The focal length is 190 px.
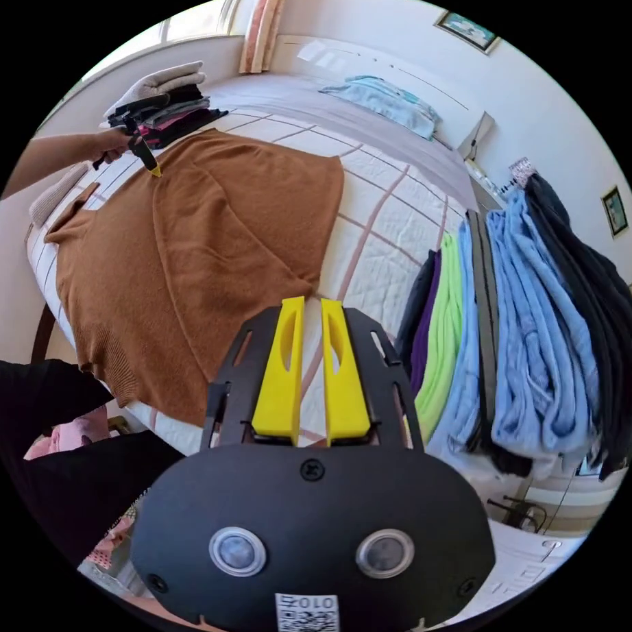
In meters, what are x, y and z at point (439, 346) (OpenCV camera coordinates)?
(0.153, 0.036, 0.206)

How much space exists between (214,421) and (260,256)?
0.808ft

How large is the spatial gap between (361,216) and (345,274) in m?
0.148

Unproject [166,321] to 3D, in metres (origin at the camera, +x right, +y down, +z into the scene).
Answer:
(-0.205, 0.005, 0.215)

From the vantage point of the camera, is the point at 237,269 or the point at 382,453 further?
the point at 237,269

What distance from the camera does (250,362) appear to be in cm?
7.9

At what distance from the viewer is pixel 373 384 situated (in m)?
0.071

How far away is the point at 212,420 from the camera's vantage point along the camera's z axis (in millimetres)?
60

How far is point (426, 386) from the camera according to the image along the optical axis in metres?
0.187

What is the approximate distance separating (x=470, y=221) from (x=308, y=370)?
328 mm

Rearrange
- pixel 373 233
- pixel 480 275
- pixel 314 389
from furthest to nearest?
pixel 373 233
pixel 314 389
pixel 480 275

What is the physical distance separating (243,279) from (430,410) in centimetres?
28.1

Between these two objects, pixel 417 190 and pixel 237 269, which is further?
pixel 417 190

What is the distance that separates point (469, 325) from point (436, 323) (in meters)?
0.057

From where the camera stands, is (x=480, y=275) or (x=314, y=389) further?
(x=314, y=389)

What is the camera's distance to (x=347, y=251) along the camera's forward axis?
0.318 metres

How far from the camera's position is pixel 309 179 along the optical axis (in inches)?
13.63

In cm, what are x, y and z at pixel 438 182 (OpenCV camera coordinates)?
(44.3, -49.3, 51.8)

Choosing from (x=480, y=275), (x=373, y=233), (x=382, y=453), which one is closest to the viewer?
(x=382, y=453)

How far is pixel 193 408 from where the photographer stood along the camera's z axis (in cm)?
19.8

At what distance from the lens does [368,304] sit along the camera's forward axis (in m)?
0.298

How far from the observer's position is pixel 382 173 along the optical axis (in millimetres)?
434

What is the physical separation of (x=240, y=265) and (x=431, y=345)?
0.279m
